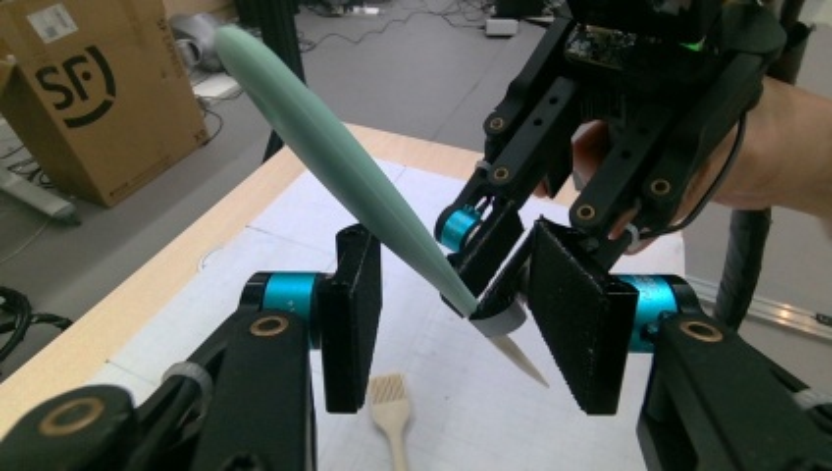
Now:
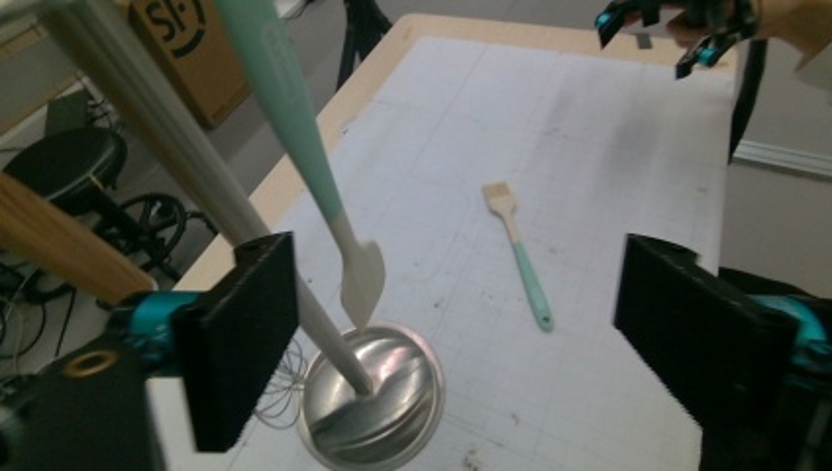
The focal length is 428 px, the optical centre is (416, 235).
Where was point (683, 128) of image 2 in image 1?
hidden
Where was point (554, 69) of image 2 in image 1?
hidden
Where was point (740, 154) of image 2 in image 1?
hidden
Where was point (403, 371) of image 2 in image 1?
out of view
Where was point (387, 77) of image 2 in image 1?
[277, 196]
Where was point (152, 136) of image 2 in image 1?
moved
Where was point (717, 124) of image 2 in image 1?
hidden
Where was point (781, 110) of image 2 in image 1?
[707, 244]
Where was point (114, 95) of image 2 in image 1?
moved
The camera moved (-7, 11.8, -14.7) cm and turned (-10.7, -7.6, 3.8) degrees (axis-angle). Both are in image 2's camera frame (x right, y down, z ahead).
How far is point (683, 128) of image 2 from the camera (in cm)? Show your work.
Match in image 1: hidden, so can't triangulate
Estimated depth ~ 56.1 cm
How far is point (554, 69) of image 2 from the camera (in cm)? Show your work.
Match in image 1: hidden, so can't triangulate
Estimated depth ~ 66.7 cm
